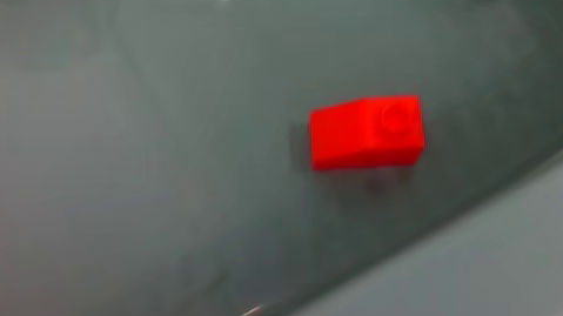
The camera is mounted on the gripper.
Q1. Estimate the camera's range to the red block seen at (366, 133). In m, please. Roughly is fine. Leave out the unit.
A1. 0.20

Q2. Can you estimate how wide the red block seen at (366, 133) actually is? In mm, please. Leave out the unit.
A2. 33

